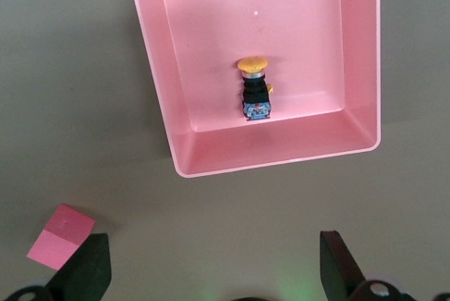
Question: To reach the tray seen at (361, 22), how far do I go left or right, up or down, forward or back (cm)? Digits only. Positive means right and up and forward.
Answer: 15.2, 12.6, 25.2

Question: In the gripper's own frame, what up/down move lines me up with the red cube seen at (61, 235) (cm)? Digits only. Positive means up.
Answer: -16.3

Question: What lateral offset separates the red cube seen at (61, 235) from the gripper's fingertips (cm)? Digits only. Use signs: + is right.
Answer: -24.0

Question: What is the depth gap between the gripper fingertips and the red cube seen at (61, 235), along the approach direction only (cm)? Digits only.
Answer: 33.0

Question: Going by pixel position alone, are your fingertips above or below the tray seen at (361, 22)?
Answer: below

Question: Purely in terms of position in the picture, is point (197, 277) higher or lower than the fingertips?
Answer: lower

